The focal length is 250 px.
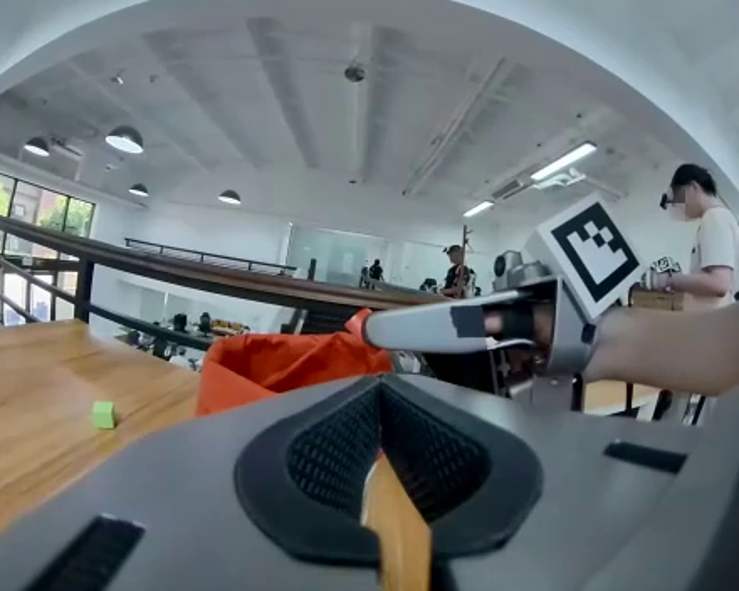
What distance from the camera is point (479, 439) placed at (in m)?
0.066

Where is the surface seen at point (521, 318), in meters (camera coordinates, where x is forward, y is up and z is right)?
(0.146, -0.017, 0.095)

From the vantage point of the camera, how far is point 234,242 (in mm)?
4970

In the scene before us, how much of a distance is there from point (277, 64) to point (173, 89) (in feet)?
5.787

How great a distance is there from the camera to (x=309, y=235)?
5086mm

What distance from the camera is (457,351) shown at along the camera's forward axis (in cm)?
14.9

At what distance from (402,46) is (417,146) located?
6.326 feet

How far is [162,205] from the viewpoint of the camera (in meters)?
4.618

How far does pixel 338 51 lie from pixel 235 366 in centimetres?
329.0

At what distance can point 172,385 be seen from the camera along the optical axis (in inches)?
17.05

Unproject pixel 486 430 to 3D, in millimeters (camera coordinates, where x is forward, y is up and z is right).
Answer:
(70, -42, 34)

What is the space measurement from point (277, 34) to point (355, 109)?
1464 mm

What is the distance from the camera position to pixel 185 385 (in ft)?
1.476

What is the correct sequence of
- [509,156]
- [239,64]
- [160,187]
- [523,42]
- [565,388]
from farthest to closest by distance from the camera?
[160,187], [509,156], [239,64], [523,42], [565,388]

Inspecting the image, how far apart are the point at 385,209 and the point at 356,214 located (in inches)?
24.75

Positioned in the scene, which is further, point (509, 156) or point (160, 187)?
point (160, 187)

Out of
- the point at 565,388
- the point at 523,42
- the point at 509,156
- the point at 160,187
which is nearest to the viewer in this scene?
the point at 565,388

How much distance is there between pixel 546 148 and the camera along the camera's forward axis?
2871 mm

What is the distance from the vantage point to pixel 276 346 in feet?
1.006

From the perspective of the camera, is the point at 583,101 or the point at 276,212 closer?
the point at 583,101

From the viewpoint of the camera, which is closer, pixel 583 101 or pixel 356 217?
pixel 583 101

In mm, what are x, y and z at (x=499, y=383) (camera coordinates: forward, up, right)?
(184, -72, 100)

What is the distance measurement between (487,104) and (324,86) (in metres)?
2.134
